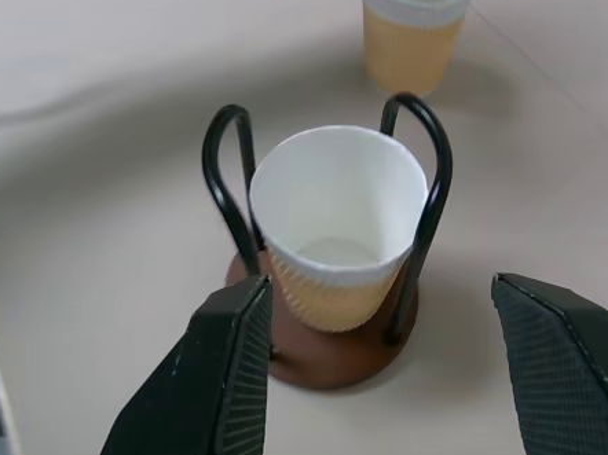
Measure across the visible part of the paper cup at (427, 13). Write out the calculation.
Real size ≈ 6.0 cm
Edge pixels: (363, 13), (464, 13)
Size in the image = 464 − 363 = 101 px
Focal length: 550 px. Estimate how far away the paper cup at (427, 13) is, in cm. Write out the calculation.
Distance = focal length × real size ÷ size in the image = 550 × 6.0 ÷ 101 = 32.7 cm
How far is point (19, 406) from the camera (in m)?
0.27
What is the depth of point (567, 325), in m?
0.08
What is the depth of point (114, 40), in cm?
40.3
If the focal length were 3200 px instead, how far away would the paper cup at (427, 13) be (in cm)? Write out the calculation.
Distance = focal length × real size ÷ size in the image = 3200 × 6.0 ÷ 101 = 190.1 cm
